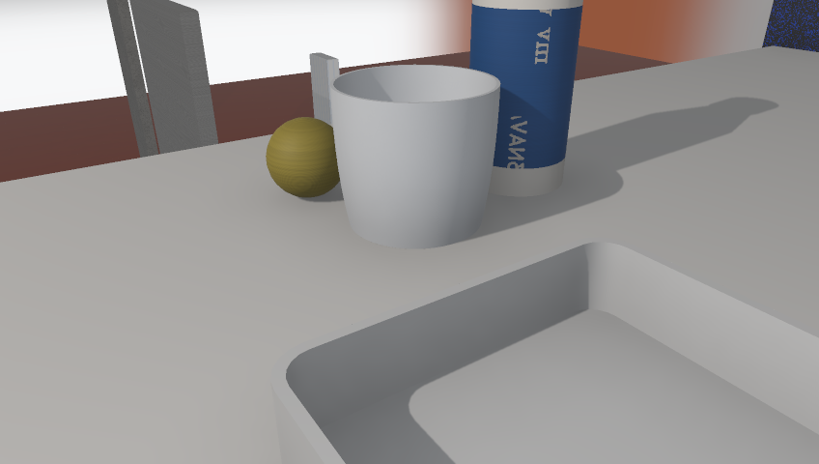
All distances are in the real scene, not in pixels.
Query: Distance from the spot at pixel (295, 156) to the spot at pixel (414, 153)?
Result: 0.074 m
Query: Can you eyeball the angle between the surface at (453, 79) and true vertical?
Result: 0 degrees
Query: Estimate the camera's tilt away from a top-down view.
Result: 63 degrees
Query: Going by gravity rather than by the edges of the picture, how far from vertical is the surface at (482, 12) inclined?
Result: 0 degrees
